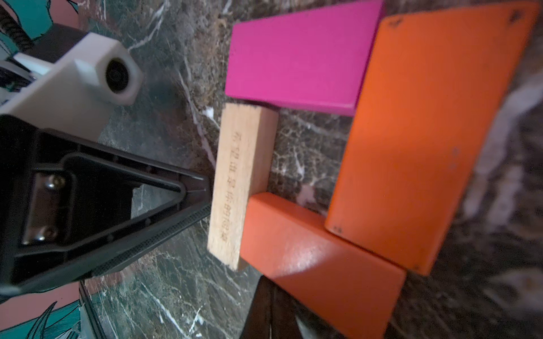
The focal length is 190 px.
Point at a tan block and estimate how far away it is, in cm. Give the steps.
Position in the image: (240, 182)
Endpoints: (227, 265), (251, 105)
Span in the image = sqrt((251 - 227)^2 + (265 - 105)^2) = 162 px
Real span: about 7.4 cm
Depth = focal length * real span / span in the image = 190 * 7.4 / 162 = 8.7 cm
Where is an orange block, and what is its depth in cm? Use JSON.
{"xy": [425, 131], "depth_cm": 4.8}
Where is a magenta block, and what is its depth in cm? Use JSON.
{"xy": [296, 58], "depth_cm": 6.8}
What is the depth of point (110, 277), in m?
0.28
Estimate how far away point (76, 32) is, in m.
0.12
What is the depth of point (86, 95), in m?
0.12
